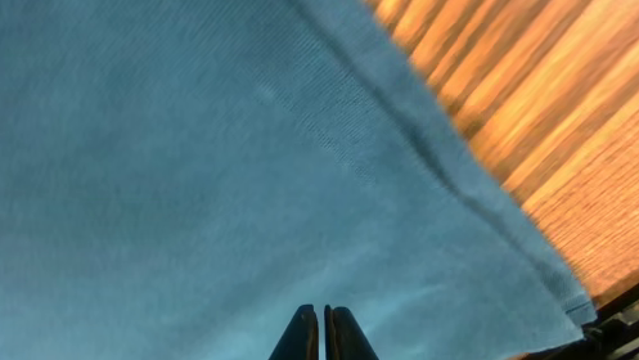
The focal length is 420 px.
### Would the spot at x=235, y=21 be farther from the viewpoint than the spot at x=412, y=273? True or false?
False.

### Depth order question: does the spot at x=586, y=325 come after the spot at x=467, y=112 going away from the camera? True or false?
True.

### What's the camera depth reading for the spot at x=391, y=229?
~15.4 centimeters.

### Which of the spot at x=327, y=243 or the spot at x=341, y=169 is the shorter distance from the camera?
The spot at x=341, y=169.

